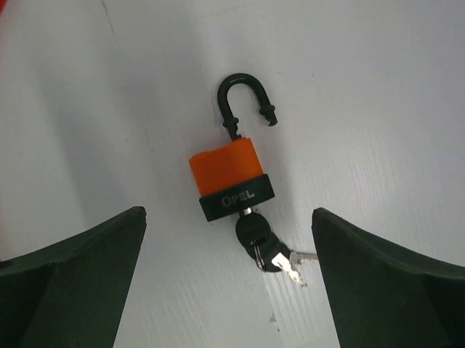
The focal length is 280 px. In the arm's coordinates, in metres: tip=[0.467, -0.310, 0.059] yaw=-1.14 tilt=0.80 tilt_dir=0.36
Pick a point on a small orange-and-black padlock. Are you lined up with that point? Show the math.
Small orange-and-black padlock: at (233, 184)
Spot straight below the gripper: (225, 205)
Error right in the image ≈ 0.005 m
Error up in the image ≈ 0.013 m
Image right, in the arm's axes = (cos(yaw), sin(yaw)) = (cos(-1.14), sin(-1.14)) = (0.418, -0.909)
Image up, in the arm's axes = (-sin(yaw), cos(yaw)) = (0.909, 0.418)
Move = error right × image right + error up × image up = 0.005 × (0.418, -0.909) + 0.013 × (0.909, 0.418) = (0.014, 0.001) m
Target = tip + move = (0.467, -0.310) + (0.014, 0.001) = (0.481, -0.309) m
Distance to move = √(0.014² + 0.001²) = 0.014 m
Lined up (within 0.02 m)? 0.014 < 0.02, so yes
